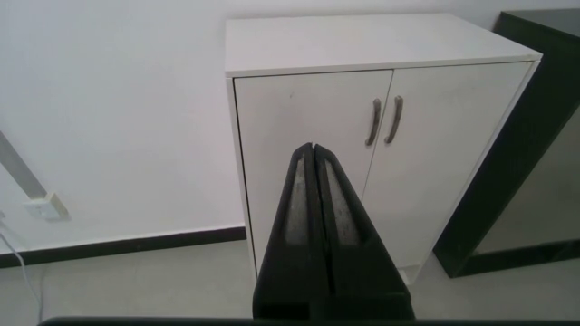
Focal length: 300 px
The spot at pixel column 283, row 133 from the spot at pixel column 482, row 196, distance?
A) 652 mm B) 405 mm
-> A)
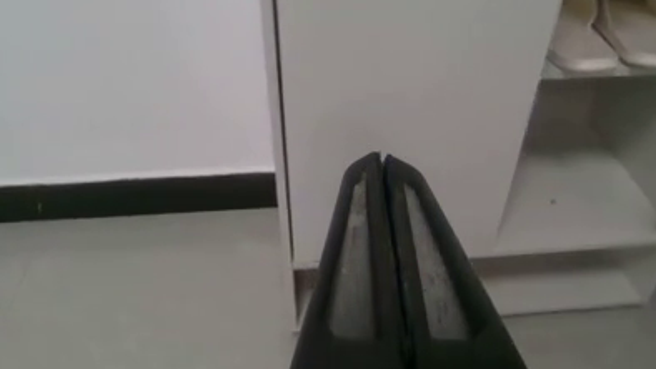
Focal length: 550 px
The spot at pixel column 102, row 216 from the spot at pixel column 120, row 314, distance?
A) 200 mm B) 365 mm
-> A)
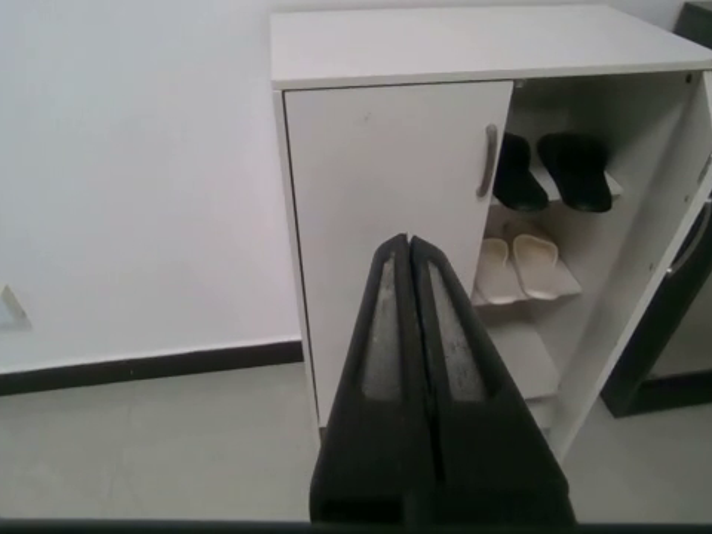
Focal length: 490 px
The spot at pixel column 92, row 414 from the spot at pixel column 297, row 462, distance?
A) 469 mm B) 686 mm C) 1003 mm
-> A)
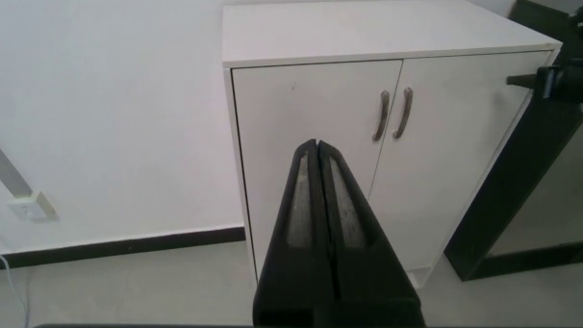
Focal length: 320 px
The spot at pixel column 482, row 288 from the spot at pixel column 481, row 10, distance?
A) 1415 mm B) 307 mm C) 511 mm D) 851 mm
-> D)
